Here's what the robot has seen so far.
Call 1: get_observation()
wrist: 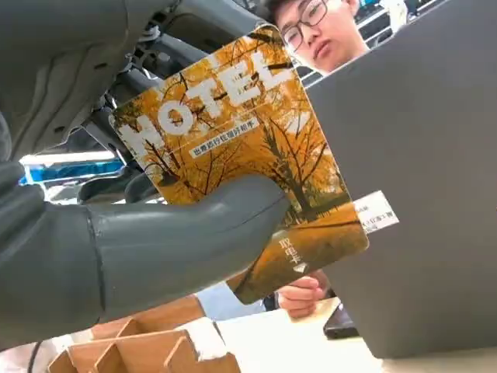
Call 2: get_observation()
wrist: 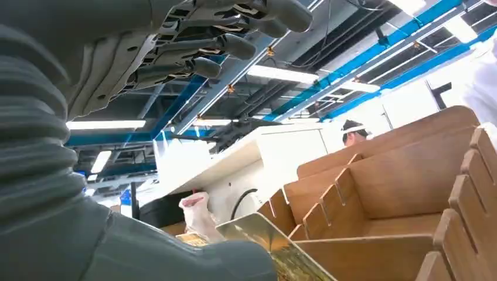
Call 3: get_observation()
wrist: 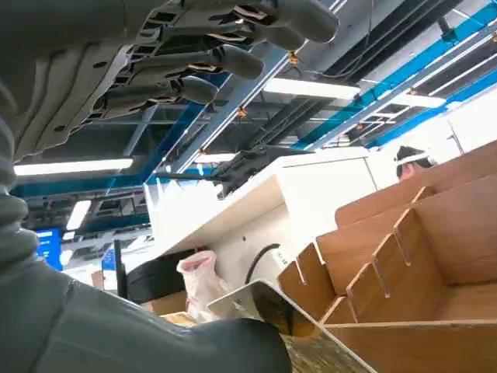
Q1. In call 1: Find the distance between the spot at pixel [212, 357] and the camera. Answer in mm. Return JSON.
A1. {"result_mm": 249}

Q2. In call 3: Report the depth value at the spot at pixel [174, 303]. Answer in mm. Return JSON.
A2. {"result_mm": 1055}

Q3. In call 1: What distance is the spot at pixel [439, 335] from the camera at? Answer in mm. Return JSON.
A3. {"result_mm": 293}

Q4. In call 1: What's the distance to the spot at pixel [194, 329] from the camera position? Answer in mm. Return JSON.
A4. {"result_mm": 269}

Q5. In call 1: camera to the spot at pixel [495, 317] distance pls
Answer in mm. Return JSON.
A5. {"result_mm": 265}

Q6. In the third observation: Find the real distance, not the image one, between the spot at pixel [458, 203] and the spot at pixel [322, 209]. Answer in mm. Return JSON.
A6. {"result_mm": 317}

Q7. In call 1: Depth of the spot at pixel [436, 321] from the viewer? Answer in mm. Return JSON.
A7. {"result_mm": 288}

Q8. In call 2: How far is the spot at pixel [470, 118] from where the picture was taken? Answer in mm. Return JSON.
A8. {"result_mm": 190}

